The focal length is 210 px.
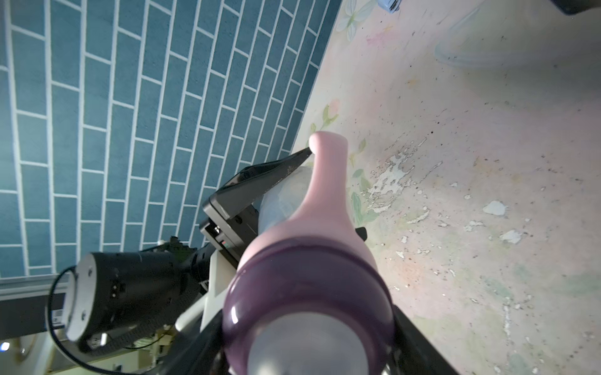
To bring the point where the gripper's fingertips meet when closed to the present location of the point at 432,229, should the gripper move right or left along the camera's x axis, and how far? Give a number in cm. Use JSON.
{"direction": "right", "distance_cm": 19.5}

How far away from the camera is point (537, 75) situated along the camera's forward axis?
24.9 centimetres

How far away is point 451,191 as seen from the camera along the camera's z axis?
12.04 inches

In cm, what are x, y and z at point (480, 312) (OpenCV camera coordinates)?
(22.7, 14.1, 27.0)

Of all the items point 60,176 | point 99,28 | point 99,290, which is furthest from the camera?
point 60,176

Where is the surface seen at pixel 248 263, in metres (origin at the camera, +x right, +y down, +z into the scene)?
(-0.021, 0.025, 0.081)

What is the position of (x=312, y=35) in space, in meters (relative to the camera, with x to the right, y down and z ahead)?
(0.024, -0.399, 0.568)

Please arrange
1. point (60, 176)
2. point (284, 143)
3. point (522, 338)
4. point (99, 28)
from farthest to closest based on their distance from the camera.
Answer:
point (284, 143), point (60, 176), point (99, 28), point (522, 338)

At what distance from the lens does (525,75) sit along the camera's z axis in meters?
0.26

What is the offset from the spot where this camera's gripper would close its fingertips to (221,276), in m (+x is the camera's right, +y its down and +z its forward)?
(-0.064, 0.009, 0.069)

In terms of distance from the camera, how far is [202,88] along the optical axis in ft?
1.62

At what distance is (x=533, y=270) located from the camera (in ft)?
0.78

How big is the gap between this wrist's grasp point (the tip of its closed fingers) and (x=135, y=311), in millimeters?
160

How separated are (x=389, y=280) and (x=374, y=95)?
12.86 inches

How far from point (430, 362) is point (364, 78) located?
475 mm

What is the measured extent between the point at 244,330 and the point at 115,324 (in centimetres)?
16.0

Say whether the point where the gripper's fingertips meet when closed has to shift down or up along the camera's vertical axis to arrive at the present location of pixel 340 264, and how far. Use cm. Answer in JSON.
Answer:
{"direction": "up", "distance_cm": 2.8}

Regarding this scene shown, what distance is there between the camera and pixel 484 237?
0.27m

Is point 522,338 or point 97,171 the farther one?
point 97,171

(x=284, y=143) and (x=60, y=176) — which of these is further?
(x=284, y=143)

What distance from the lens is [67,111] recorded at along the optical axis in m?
0.40

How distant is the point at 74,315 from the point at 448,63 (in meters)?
0.51

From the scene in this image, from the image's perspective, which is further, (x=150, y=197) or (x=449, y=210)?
(x=150, y=197)

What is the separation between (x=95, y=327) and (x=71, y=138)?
454mm

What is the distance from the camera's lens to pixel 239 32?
48.2 centimetres

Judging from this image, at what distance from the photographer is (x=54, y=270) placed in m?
0.51

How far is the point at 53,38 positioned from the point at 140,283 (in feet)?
1.52
